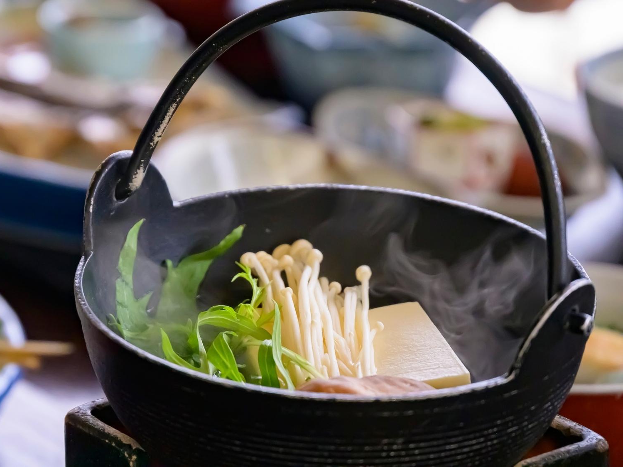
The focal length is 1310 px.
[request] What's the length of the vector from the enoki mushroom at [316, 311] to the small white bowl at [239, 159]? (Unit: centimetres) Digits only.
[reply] 26.3
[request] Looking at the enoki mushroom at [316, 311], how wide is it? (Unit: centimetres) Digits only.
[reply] 3.5
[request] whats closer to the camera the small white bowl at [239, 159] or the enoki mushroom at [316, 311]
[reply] enoki mushroom
